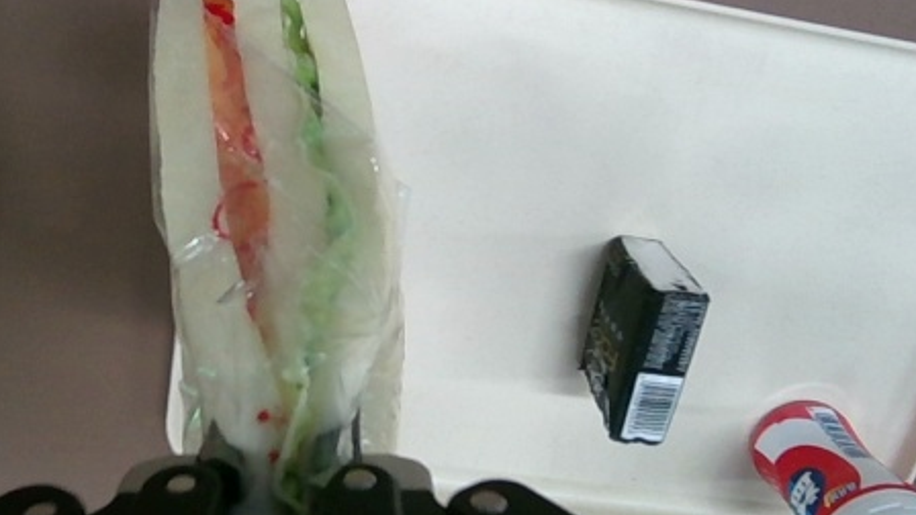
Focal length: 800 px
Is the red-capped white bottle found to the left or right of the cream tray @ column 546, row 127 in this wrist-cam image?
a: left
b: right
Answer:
b: right
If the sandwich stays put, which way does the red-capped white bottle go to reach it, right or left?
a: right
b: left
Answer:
b: left
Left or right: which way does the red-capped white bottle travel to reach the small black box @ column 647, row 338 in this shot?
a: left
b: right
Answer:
a: left
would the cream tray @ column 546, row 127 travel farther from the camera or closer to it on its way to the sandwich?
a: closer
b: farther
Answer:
a: closer
